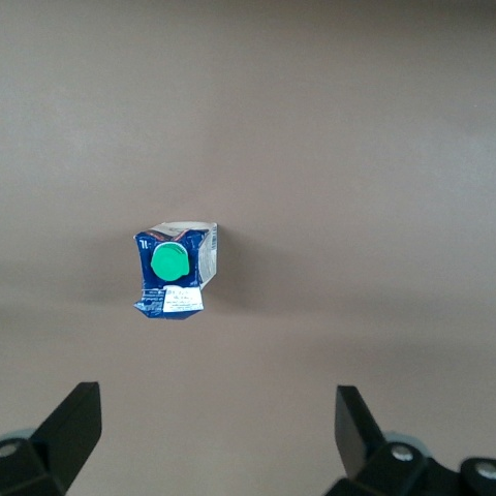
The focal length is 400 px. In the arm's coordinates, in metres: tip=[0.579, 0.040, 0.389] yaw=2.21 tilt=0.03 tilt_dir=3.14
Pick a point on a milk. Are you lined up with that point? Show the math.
Milk: pixel (175, 271)
Where the gripper would land: (233, 266)
Gap right in the picture: about -0.048 m
Gap up in the picture: about 0.024 m
Picture right, in the arm's axes = (cos(yaw), sin(yaw)) = (cos(2.21), sin(2.21)) = (-0.597, 0.803)
Picture up, in the arm's axes = (-sin(yaw), cos(yaw)) = (-0.803, -0.597)
Move = gap right * picture right + gap up * picture up = -0.048 * (-0.597, 0.803) + 0.024 * (-0.803, -0.597) = (0.009, -0.053) m
New position = tip + move = (0.579, 0.040) + (0.009, -0.053) = (0.588, -0.013) m
Length of the move = sqrt(0.009^2 + (-0.053)^2) = 0.054 m
Lined up (within 0.02 m)? 0.054 >= 0.02, so no
